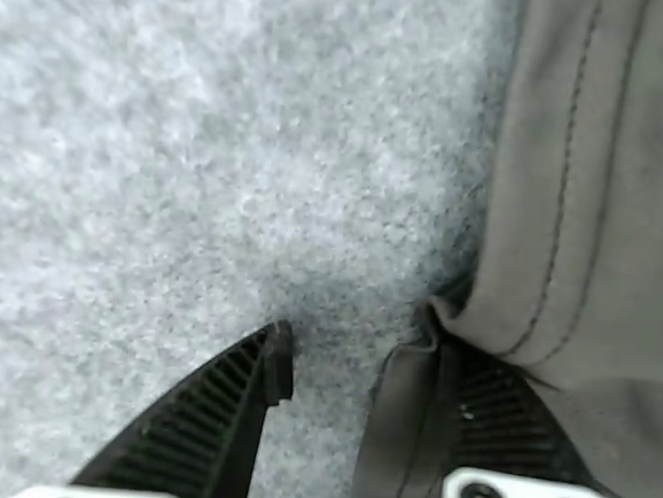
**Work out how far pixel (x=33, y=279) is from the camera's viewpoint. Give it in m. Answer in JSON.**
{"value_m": 0.099}

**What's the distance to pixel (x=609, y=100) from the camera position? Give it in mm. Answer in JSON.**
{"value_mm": 94}

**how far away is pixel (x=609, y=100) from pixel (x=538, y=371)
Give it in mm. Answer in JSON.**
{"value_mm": 53}

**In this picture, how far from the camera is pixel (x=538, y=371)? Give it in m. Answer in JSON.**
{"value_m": 0.108}

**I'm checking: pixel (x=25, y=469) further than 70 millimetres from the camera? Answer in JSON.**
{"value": true}

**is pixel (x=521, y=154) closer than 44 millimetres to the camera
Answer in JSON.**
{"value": false}

